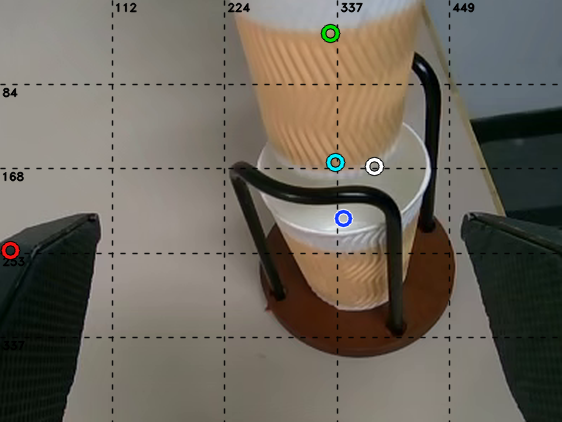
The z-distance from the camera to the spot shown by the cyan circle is 21.5 cm.
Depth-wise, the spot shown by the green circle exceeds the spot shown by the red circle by 9.2 cm.
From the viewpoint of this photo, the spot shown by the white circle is 22.1 cm away.
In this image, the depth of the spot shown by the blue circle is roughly 22.6 cm.
